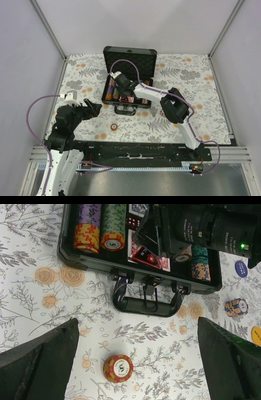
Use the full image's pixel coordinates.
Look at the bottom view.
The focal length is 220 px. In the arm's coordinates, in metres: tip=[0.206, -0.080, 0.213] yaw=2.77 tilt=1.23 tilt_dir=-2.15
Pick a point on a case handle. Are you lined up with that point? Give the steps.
Case handle: at (147, 300)
Where the gripper would land if lowered straight down: (66, 346)
Offset right in the image ~ 0.126 m
Offset up in the image ~ 0.082 m
Image right, in the arm's axes = (cos(yaw), sin(yaw)) = (cos(2.77), sin(2.77)) = (-0.932, 0.363)
Image up, in the arm's axes = (-sin(yaw), cos(yaw)) = (-0.363, -0.932)
Move = offset right * image right + offset up * image up = 0.126 * (-0.932, 0.363) + 0.082 * (-0.363, -0.932) = (-0.147, -0.031) m
Target = tip + move = (0.206, -0.080) + (-0.147, -0.031) = (0.059, -0.111) m
Distance to move = sqrt((-0.147)**2 + (-0.031)**2) = 0.150 m
Lined up (within 0.02 m)? 0.150 >= 0.02, so no
